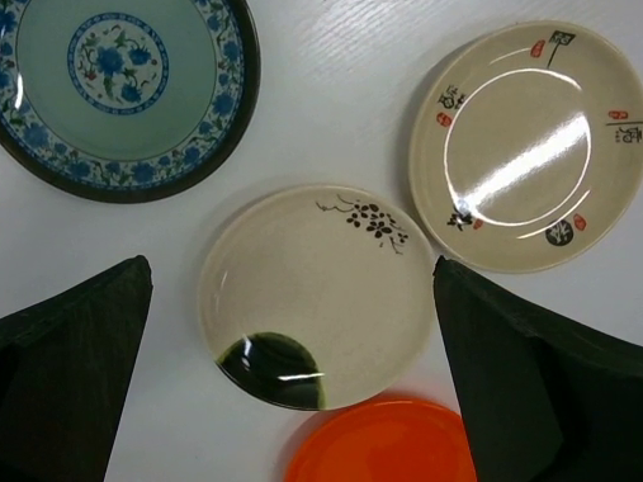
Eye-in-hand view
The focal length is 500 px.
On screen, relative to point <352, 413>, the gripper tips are higher.
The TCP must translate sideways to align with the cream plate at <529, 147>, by 0.14 m right.
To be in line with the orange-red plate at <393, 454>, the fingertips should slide 0.07 m right.
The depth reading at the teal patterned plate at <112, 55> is 0.27 m.
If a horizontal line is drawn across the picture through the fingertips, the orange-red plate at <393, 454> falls below it.
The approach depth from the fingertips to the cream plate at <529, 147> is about 0.15 m.
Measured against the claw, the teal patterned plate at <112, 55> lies left.
